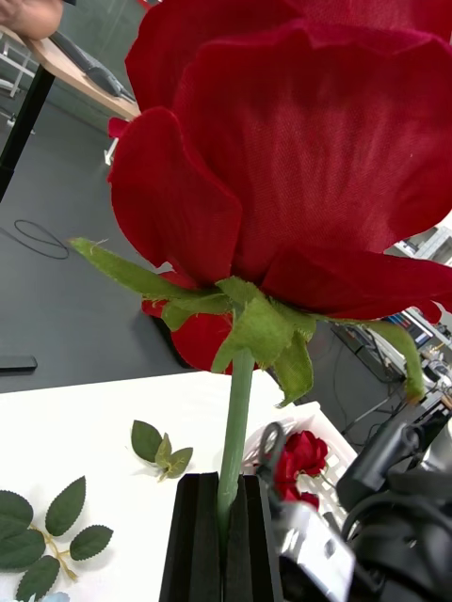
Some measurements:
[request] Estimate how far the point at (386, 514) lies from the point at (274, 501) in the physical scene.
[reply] Approximately 98 mm.
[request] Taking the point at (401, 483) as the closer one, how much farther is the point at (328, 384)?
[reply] The gap is 3144 mm.
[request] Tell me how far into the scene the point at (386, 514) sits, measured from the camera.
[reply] About 220 mm.
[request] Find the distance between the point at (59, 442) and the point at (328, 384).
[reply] Best guess: 3176 mm.
